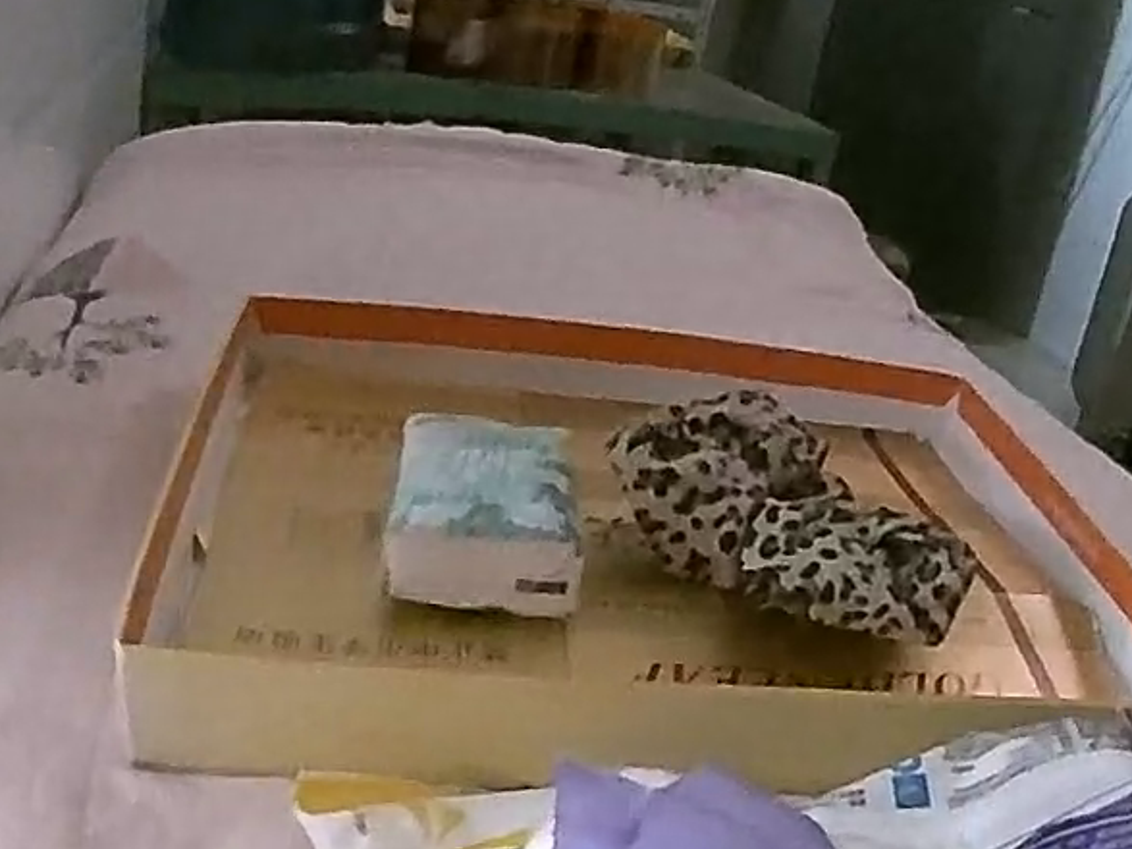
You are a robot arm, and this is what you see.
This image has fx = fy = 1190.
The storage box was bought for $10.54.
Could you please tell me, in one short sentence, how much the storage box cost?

The storage box cost $10.54.

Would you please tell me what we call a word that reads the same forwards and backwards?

A palindrome

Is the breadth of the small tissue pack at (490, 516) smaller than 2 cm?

no

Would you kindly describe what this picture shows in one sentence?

A shallow box with an orange inner rim sits on a pink bedspread, holding a small white and pale blue pack and a bunched-up leopard-print cloth.

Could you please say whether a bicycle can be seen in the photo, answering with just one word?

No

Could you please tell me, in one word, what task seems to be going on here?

Tidying

